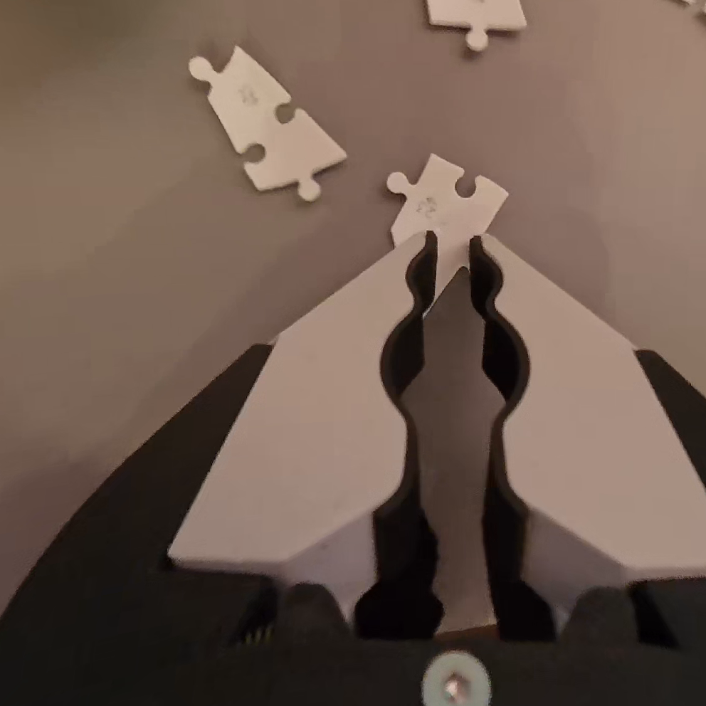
i need the depth for the point at (512, 243) Roughly 14.9 centimetres
Along the viewing direction, how far away is the point at (227, 406)? Roughly 8.9 centimetres
Quick check: how far is the point at (23, 122) from the point at (512, 243)? Roughly 13.6 centimetres
